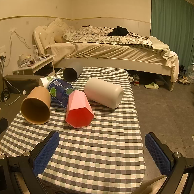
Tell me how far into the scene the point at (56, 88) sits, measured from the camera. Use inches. 11.6 in
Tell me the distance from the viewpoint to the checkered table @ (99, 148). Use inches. 7.9 in
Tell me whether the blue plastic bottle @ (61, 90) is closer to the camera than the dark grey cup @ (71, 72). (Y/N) Y
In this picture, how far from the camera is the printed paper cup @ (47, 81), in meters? 0.338 m
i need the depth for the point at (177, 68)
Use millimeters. 1096 mm
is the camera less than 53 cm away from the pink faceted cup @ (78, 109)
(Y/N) Y
